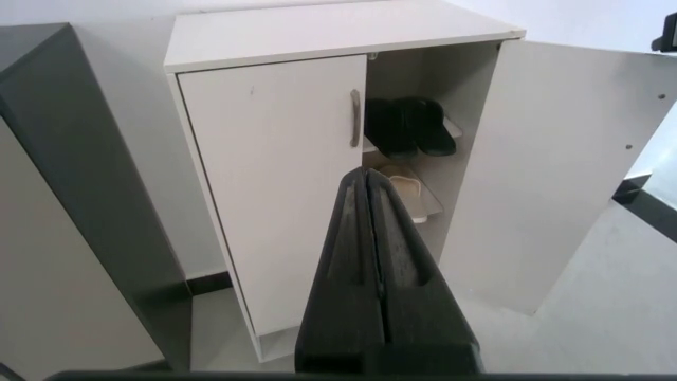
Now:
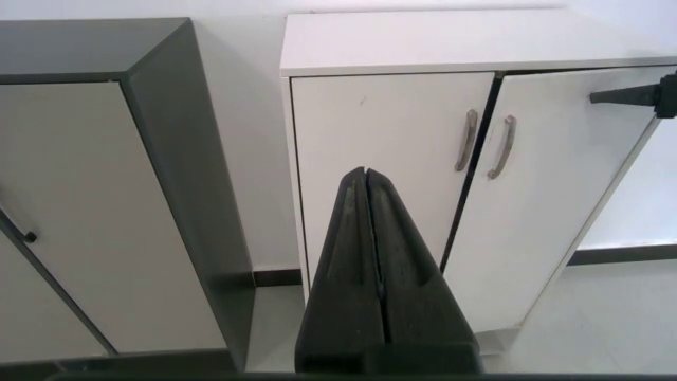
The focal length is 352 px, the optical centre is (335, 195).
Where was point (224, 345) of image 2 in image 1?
[161, 356]
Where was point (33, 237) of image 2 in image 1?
out of view
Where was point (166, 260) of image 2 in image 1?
[78, 275]
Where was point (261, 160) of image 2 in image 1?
[175, 164]
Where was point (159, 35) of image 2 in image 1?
[33, 41]
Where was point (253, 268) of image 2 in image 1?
[186, 277]
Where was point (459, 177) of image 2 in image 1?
[356, 152]
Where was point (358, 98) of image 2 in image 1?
[246, 88]
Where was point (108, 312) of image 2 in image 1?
[18, 345]
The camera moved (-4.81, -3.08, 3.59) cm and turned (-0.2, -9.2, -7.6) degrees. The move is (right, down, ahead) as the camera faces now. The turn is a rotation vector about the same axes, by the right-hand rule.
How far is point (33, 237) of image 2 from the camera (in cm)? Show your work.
In image 1: out of view, so can't triangulate
Depth ≈ 51.2 cm
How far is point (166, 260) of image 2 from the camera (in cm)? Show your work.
In image 1: (78, 275)
Lens distortion: small
With the camera's turn undone = (78, 275) rotated by (0.2, 9.2, 7.6) degrees = (149, 238)
Disparity in y = 238 − 260 = -22 px
Pixels from centre = 238 − 195 = 43 px
Depth = (focal length × move down − pixels from centre × move ahead) ÷ disparity = (352 × (-3.08) − 43 × 3.59) ÷ (-22) = (-1084.16 − 154.37) ÷ (-22) = -1238.53 ÷ (-22) = 56.3 cm
